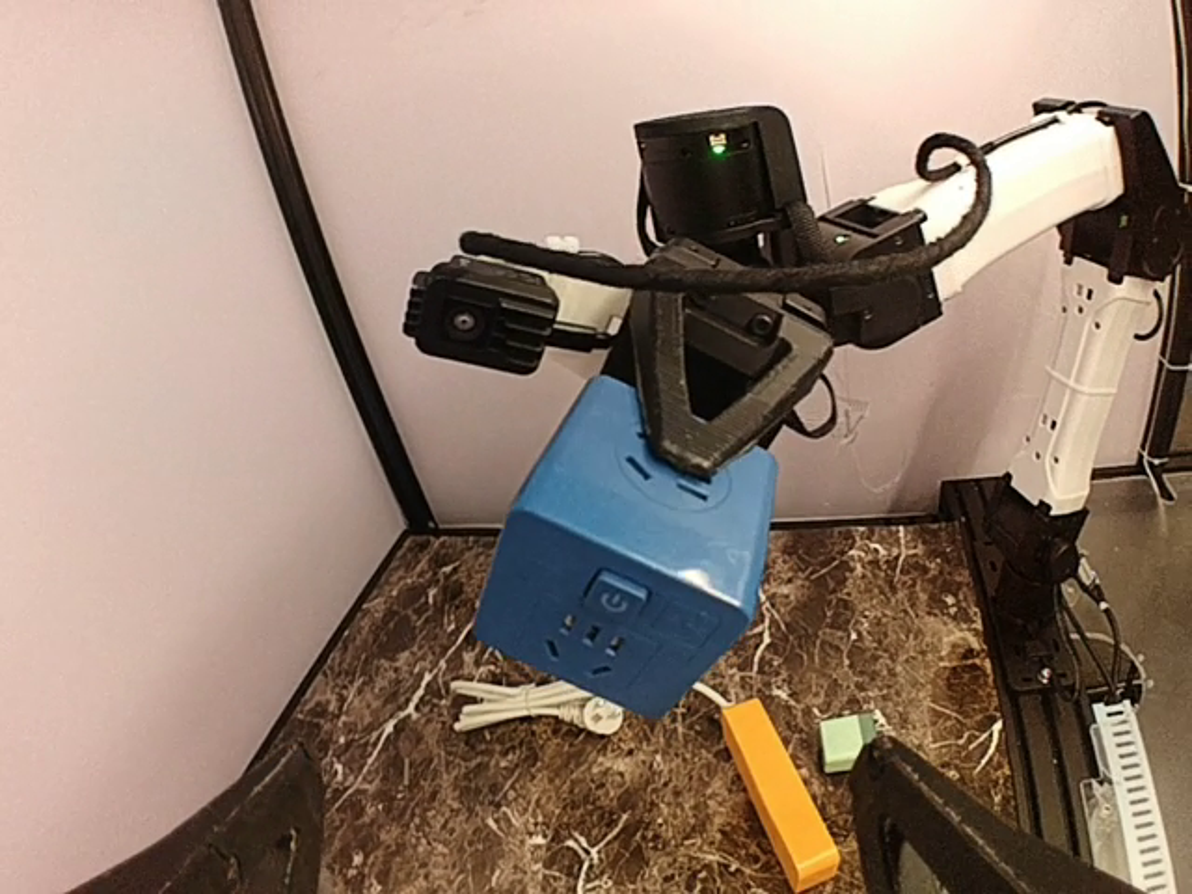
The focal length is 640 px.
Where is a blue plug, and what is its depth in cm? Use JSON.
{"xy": [623, 585], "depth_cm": 13.5}
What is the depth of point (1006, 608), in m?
0.487
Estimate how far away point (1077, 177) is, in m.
0.269
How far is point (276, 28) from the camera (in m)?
0.600
